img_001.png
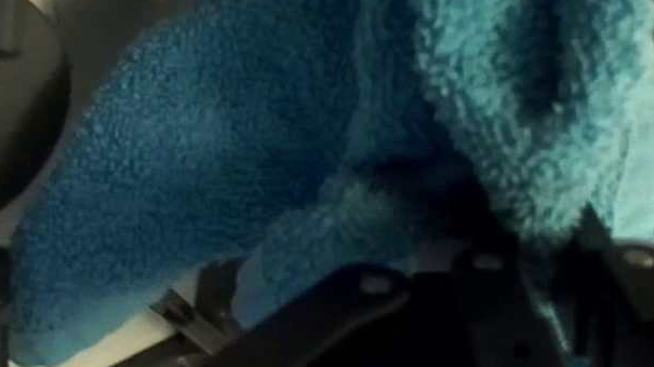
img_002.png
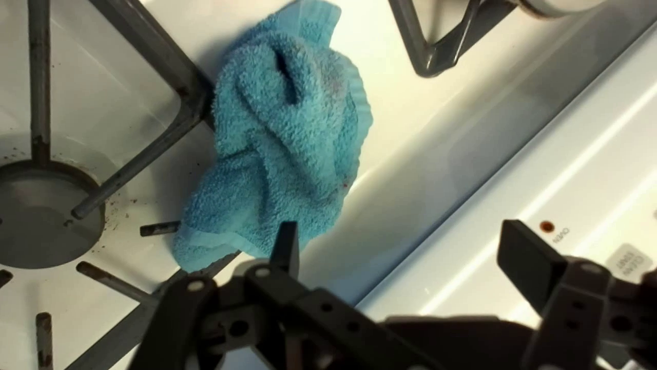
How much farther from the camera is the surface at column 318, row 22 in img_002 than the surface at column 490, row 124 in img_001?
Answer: 123 millimeters.
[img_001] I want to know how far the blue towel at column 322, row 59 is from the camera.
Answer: Roughly 154 millimeters.
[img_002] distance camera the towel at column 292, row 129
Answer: Roughly 210 millimeters.
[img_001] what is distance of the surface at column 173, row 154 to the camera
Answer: Roughly 167 millimeters.
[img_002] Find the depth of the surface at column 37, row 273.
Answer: Roughly 257 millimeters.
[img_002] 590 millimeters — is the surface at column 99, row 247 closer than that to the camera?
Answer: Yes.
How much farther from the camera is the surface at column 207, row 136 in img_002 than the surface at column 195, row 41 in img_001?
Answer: 102 millimeters.
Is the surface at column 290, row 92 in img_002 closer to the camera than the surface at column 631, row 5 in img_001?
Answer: No.
